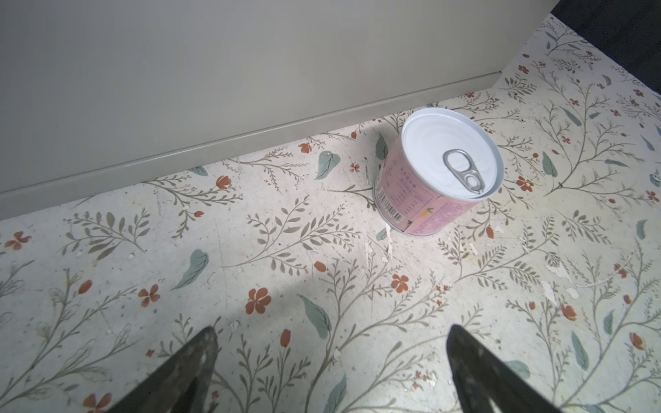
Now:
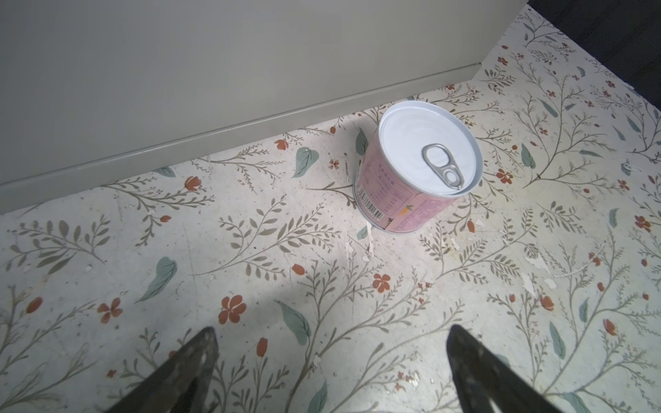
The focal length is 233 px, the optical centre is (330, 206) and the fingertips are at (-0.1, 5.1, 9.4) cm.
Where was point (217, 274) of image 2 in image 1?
[244, 267]
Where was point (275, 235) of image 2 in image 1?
[298, 233]
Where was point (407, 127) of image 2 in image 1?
[429, 133]
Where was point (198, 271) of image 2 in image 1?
[228, 263]
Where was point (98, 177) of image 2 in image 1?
[140, 174]
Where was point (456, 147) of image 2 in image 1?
[477, 152]
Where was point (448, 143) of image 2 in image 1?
[469, 148]
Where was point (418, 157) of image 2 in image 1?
[439, 161]
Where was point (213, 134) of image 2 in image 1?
[242, 137]
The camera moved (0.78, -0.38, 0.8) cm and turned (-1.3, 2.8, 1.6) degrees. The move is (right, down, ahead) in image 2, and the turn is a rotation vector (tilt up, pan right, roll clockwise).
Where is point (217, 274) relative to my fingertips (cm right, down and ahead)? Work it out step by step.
Match in image 1: (244, 267)
Lens distortion: small
With the camera's turn undone = (244, 267) rotated by (1.3, -2.8, -1.6) degrees = (233, 265)
Parallax in x = 233 − 217 = 16 px
Pixels from centre = 233 − 330 = -97 px
Depth = (focal length × move right − pixels from centre × move ahead) ÷ parallax = (233 × 0.78 − (-97) × 0.8) ÷ 16 = (181.74 − (-77.6)) ÷ 16 = 259.34 ÷ 16 = 16.2 cm
Right of the camera ≈ -8.0 cm
Down from the camera ≈ 4.4 cm
From the fingertips = (right, down, depth) − fingertips = (-8.0, 4.4, 16.2) − (-0.1, 5.1, 9.4) = (-7.9, -0.7, 6.8) cm
Would the fingertips close on that exact spot? no
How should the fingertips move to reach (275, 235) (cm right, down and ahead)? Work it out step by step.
Match in image 1: (298, 233)
Lens distortion: small
With the camera's turn undone = (298, 233) rotated by (1.3, -2.8, -1.6) degrees = (287, 229)
Parallax in x = 287 − 275 = 12 px
Pixels from centre = 287 − 330 = -43 px
Depth = (focal length × move right − pixels from centre × move ahead) ÷ parallax = (233 × 0.78 − (-43) × 0.8) ÷ 12 = (181.74 − (-34.4)) ÷ 12 = 216.14 ÷ 12 = 18.0 cm
Right of the camera = (x − centre x) × depth ÷ focal length = (275 − 330) × 18.0 ÷ 233 = -4.2 cm
Down from the camera = (y − centre y) × depth ÷ focal length = (235 − 206) × 18.0 ÷ 233 = 2.2 cm
From the fingertips = (right, down, depth) − fingertips = (-4.2, 2.2, 18.0) − (-0.1, 5.1, 9.4) = (-4.1, -2.9, 8.6) cm
Would the fingertips close on that exact spot? no
